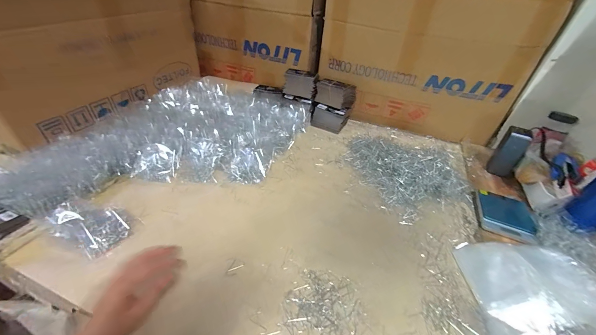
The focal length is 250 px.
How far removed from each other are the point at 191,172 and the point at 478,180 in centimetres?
73.2

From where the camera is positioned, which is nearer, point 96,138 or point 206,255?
point 206,255

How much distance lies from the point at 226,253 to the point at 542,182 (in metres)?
0.703

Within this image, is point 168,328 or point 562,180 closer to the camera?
point 168,328

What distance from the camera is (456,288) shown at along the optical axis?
43.9 centimetres

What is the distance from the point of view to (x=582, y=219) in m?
0.491

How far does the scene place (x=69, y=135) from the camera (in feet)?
1.975

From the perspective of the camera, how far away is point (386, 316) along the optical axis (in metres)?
0.399

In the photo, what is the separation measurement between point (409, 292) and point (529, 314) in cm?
17.4

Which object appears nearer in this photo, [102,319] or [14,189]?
[102,319]

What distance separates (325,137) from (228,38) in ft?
1.664

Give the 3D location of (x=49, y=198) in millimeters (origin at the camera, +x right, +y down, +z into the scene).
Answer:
(-479, 61, 489)

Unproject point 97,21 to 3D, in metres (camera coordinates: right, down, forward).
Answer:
(-0.486, -0.355, 0.616)

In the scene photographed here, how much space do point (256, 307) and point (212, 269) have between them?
0.100m

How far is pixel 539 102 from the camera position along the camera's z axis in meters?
0.674

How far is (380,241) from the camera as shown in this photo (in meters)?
0.503

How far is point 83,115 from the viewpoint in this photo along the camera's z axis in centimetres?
63.7

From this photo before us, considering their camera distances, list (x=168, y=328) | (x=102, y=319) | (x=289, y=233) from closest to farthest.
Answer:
(x=102, y=319)
(x=168, y=328)
(x=289, y=233)

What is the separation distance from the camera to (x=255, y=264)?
44.8cm

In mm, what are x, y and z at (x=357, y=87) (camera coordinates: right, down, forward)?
(189, -253, 802)

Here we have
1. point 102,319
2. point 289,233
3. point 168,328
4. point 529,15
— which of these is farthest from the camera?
point 529,15

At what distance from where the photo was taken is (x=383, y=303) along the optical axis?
0.414 meters

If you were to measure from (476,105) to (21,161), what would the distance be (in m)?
1.129
